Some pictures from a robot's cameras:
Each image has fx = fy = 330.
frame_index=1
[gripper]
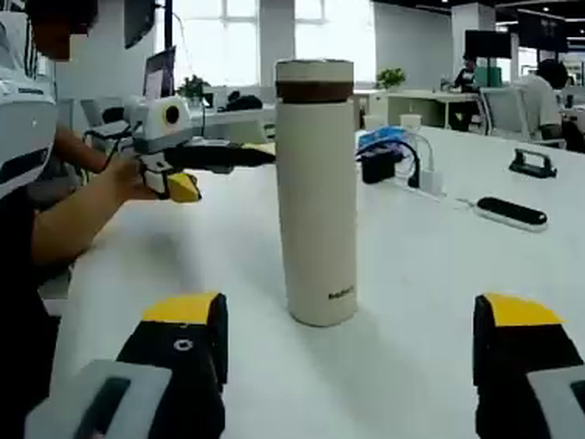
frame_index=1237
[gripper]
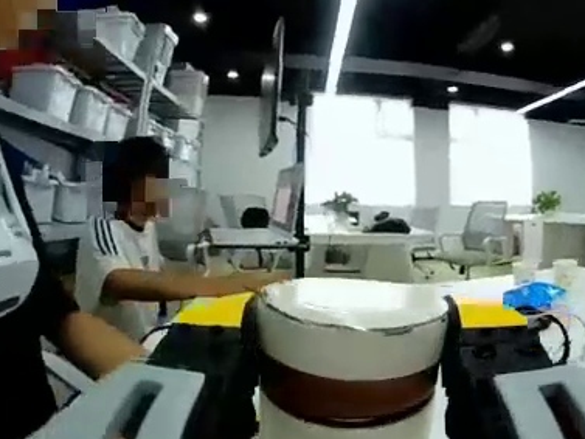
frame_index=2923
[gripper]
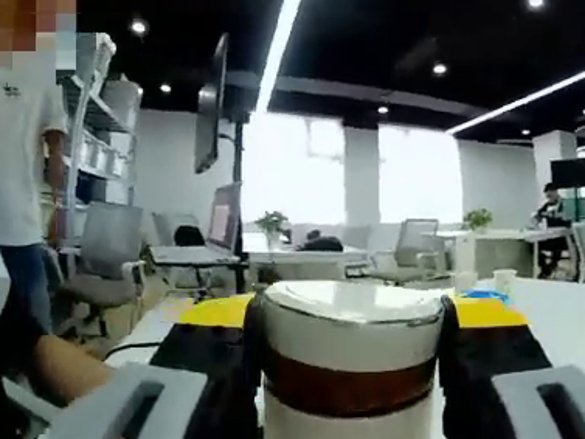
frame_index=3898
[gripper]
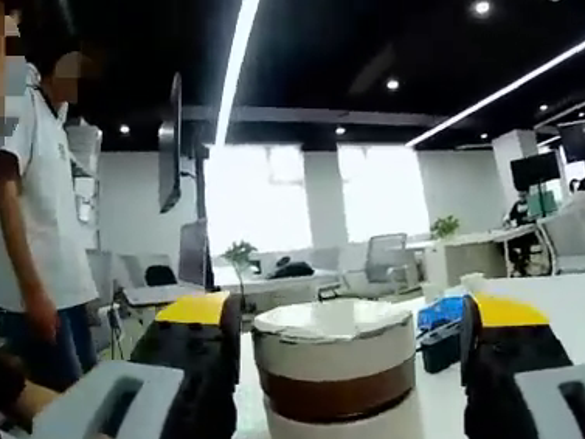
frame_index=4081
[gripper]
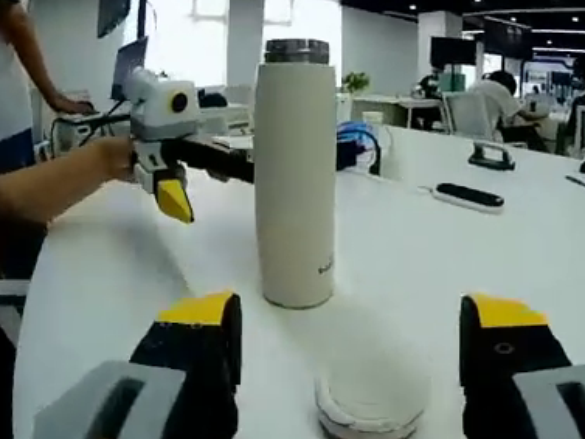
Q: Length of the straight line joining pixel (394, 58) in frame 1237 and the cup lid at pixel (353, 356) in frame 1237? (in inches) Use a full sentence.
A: A string stretched from pixel (394, 58) in frame 1237 to the cup lid at pixel (353, 356) in frame 1237 would measure 168.2 inches.
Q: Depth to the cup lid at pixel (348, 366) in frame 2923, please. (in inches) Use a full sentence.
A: The cup lid at pixel (348, 366) in frame 2923 has a depth from the camera of 3.4 inches.
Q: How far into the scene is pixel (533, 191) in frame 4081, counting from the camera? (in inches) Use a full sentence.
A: The z-distance from the camera to pixel (533, 191) in frame 4081 is 19.9 inches.
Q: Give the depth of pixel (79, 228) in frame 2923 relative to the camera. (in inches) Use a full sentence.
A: Pixel (79, 228) in frame 2923 is at a depth of 75.9 inches.
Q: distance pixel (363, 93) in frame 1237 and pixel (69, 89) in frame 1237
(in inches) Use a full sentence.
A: Taking depth into account, pixel (363, 93) in frame 1237 and pixel (69, 89) in frame 1237 are 168.7 inches apart.
